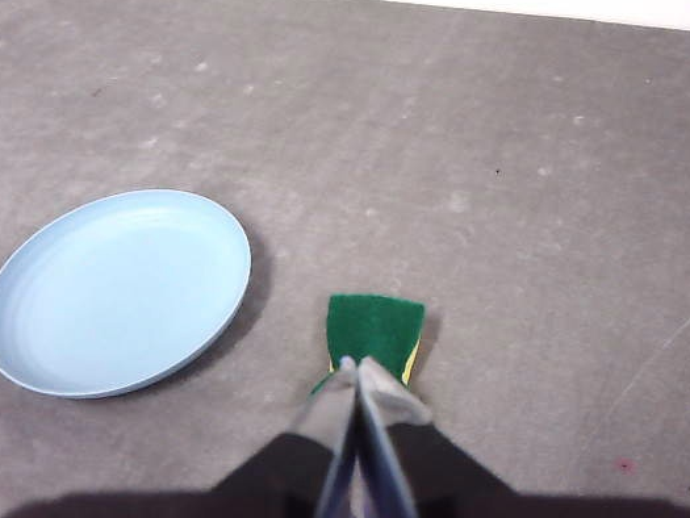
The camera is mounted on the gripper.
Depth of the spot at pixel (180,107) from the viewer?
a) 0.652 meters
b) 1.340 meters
a)
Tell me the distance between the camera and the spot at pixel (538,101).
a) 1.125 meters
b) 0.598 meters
b)
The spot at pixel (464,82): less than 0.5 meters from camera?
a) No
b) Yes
a)
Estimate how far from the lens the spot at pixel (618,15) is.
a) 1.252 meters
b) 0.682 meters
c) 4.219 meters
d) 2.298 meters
b)
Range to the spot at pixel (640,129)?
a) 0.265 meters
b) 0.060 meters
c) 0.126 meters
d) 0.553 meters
d)
